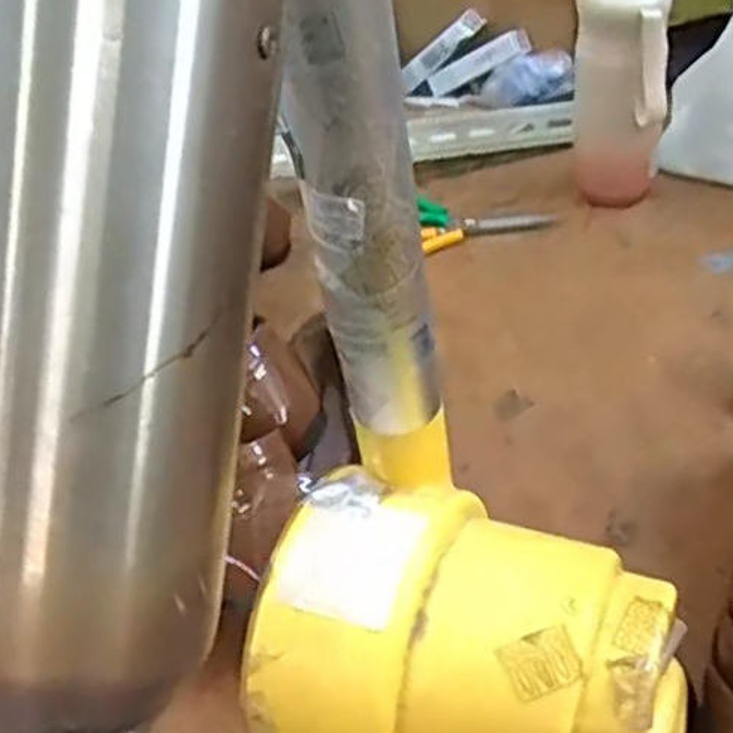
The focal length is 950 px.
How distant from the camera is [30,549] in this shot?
182 millimetres

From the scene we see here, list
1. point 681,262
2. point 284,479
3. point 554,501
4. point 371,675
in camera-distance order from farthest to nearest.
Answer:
point 681,262 → point 554,501 → point 284,479 → point 371,675

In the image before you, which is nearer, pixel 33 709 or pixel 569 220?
pixel 33 709

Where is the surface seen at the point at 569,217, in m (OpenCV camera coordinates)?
(0.175, -0.127, 0.825)

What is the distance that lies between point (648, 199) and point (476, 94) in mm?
245

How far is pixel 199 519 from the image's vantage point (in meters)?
0.20

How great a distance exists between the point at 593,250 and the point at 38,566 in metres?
0.67

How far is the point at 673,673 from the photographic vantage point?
427mm

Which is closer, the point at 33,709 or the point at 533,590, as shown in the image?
the point at 33,709

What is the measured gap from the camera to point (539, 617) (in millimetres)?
326

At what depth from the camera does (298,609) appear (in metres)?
0.34

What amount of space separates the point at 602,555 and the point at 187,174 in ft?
0.80

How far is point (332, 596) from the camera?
0.34 m

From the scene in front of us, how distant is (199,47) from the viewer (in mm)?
182

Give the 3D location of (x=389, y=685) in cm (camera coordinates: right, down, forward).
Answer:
(0.8, 11.4, 33.1)

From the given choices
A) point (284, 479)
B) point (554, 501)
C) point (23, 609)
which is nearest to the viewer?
point (23, 609)

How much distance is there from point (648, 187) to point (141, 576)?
2.364 ft

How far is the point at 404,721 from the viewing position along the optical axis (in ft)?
1.11

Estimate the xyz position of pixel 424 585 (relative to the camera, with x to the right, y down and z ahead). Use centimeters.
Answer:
(2.1, 8.0, 34.2)

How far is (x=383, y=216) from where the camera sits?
0.955 ft

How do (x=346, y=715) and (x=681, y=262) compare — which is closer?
(x=346, y=715)

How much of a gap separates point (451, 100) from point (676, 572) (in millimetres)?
590
